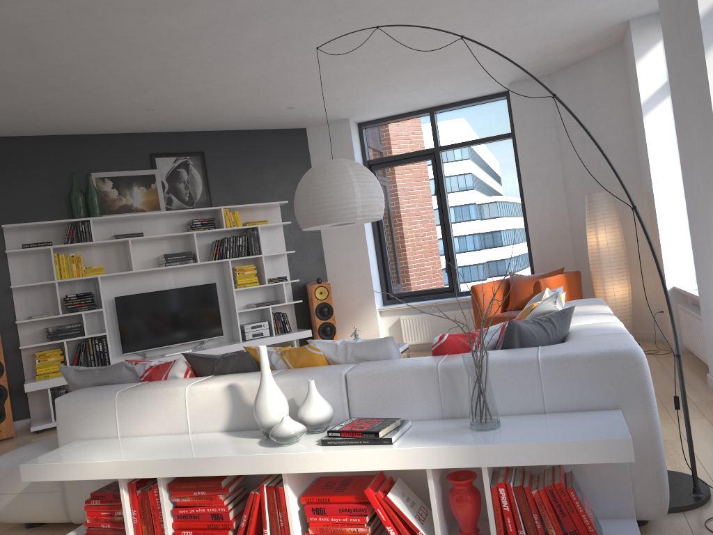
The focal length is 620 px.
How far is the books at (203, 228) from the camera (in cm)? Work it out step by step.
Opposite edges: (187, 231), (215, 226)
Physical size ≈ 31.8 cm
Apparent size = √((215 - 187)² + (231 - 226)²) = 28 px
Distance = focal length · physical size / apparent size = 620 · 31.8 / 28 = 704.1 cm
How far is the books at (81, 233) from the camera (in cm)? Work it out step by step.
Opposite edges: (79, 221), (83, 242)
Physical size ≈ 22.0 cm
Apparent size = √((83 - 79)² + (242 - 221)²) = 21 px
Distance = focal length · physical size / apparent size = 620 · 22.0 / 21 = 649.5 cm
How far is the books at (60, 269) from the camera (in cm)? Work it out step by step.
Opposite edges: (57, 253), (60, 278)
Physical size ≈ 26.0 cm
Apparent size = √((60 - 57)² + (278 - 253)²) = 25 px
Distance = focal length · physical size / apparent size = 620 · 26.0 / 25 = 644.8 cm
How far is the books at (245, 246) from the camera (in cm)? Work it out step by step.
Opposite edges: (246, 234), (244, 256)
Physical size ≈ 26.1 cm
Apparent size = √((246 - 244)² + (256 - 234)²) = 22 px
Distance = focal length · physical size / apparent size = 620 · 26.1 / 22 = 735.5 cm
